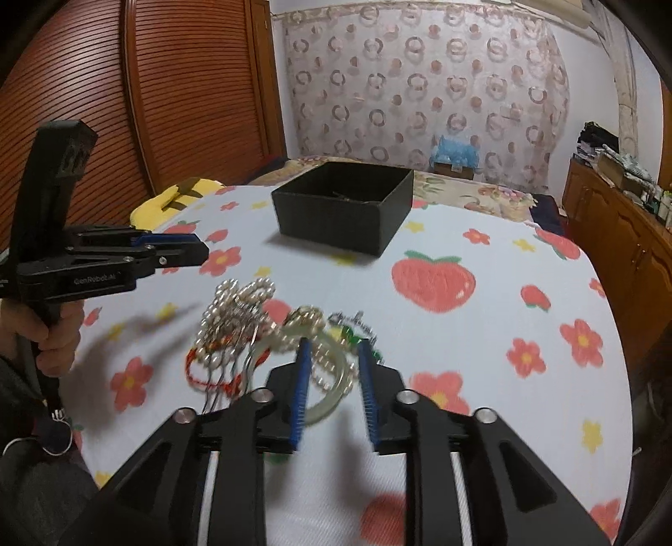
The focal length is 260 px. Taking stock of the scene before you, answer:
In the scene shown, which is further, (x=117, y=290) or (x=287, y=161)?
(x=287, y=161)

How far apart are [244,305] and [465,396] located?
0.555ft

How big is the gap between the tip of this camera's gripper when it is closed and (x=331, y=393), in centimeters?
3.7

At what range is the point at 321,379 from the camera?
0.527ft

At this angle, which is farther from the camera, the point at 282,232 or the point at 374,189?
the point at 374,189

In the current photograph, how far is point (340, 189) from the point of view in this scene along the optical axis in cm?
35.3

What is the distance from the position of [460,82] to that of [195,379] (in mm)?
2168

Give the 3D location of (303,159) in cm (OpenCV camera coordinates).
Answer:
(-18.2, -72.6, 139.4)

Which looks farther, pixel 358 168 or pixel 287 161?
pixel 287 161

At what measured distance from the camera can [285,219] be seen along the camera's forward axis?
0.922 ft

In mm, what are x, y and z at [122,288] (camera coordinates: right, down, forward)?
(-117, 3, 107)

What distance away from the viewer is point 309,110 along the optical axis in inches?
74.83

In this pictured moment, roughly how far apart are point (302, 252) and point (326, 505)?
23.1cm

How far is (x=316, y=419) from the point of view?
0.457 ft

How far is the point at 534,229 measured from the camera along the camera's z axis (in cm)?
27.4

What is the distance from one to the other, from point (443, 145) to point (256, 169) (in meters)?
1.404

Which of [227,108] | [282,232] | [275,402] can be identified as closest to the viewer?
[275,402]

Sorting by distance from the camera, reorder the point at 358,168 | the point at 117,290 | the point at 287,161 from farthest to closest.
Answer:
the point at 287,161
the point at 358,168
the point at 117,290

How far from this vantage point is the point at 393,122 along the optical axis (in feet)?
5.650

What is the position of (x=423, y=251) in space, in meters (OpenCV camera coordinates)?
(0.091, -0.033, 0.255)

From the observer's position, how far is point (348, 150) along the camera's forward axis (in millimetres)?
2031

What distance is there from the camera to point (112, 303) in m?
0.240

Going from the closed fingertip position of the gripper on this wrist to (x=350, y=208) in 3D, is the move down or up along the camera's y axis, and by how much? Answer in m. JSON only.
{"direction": "up", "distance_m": 0.105}

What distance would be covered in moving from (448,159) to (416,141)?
0.306 metres

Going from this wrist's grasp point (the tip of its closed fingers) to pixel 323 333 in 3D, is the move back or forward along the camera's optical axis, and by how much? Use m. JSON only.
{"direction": "forward", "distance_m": 0.051}

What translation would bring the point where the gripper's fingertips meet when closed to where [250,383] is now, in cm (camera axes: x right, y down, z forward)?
(-5.9, 3.1, 3.0)

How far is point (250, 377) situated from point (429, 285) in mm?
163
